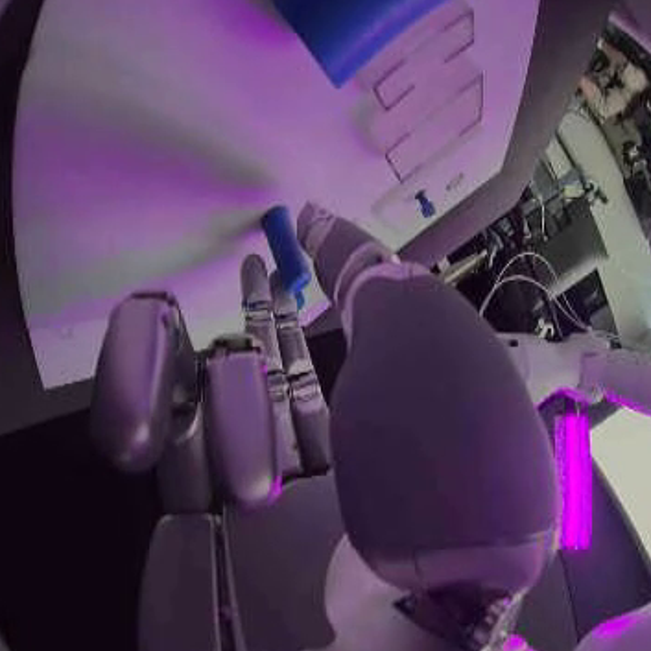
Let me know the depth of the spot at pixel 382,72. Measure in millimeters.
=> 95
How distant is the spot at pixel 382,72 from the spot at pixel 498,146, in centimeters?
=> 21.5
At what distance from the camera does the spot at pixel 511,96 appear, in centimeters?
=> 13.9
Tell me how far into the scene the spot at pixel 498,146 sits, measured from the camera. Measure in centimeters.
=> 21.0
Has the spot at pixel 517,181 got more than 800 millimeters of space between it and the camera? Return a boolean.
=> false
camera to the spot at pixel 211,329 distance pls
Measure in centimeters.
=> 24.9
